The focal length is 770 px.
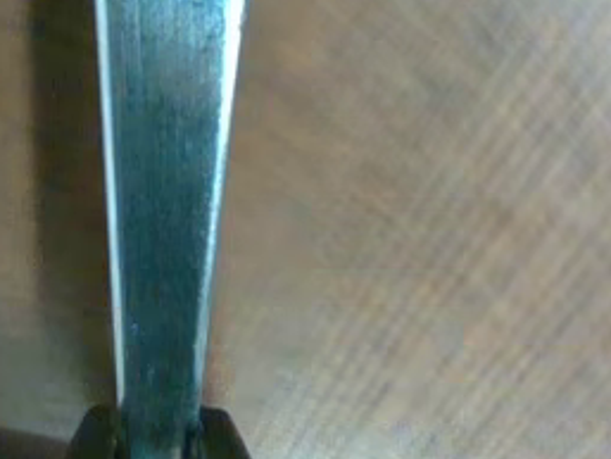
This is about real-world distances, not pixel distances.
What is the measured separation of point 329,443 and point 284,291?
0.95 inches

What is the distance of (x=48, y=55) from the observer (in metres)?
0.08

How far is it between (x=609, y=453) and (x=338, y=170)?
55mm

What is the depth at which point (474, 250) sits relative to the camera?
0.309 feet

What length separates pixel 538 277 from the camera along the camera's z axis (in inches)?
3.82

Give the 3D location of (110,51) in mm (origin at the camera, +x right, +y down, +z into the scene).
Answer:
(-20, -18, 75)

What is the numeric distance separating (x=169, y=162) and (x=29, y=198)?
0.02 meters

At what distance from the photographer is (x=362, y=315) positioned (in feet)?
0.32

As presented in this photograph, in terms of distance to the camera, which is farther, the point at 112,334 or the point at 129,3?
the point at 112,334

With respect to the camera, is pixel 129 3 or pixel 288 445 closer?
pixel 129 3

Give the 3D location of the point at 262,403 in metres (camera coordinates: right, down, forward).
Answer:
(-0.006, 0.022, 0.101)

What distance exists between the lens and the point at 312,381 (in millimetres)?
100

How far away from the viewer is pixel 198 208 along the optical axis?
0.08m

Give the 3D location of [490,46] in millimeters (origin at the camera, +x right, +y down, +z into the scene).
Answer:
(19, -19, 83)

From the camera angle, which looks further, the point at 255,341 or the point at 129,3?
the point at 255,341

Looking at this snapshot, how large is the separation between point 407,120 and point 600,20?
21 mm

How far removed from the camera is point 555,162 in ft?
0.30

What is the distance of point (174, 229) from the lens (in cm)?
8.4

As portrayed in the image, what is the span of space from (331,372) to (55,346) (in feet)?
0.11

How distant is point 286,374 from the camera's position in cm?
9.9

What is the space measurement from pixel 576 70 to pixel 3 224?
0.06m
